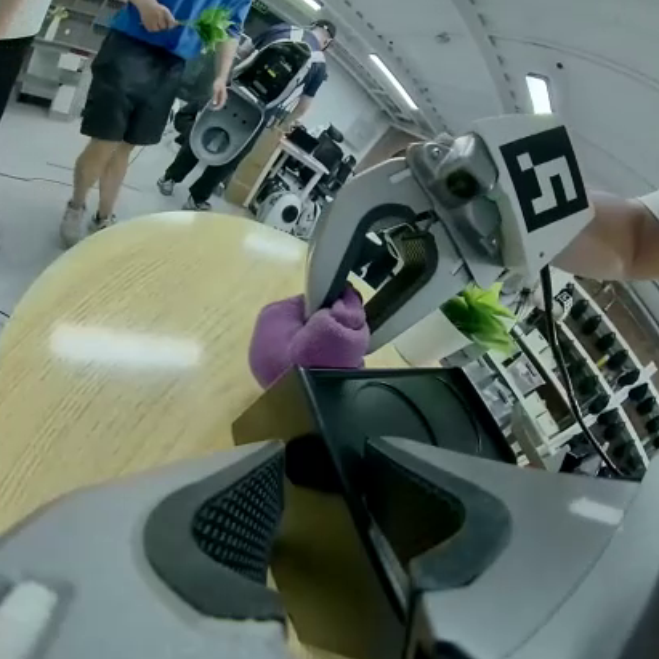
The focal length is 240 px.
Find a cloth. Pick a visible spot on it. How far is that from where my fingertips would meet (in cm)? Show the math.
Where the fingertips would meet: pixel (335, 436), depth ≈ 11.0 cm
Cloth: pixel (307, 335), depth ≈ 13.7 cm
Ahead = object depth − fingertip depth = 13.7 − 11.0 = 2.7 cm
Right of the fingertips ≈ -1.4 cm
Down from the fingertips ≈ -4.7 cm
Distance = √(ahead² + right² + down²) = √(2.7² + (-1.4)² + (-4.7)²) = 5.6 cm
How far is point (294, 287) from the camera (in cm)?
33.6
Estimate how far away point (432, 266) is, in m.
0.157
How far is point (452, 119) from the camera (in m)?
3.309
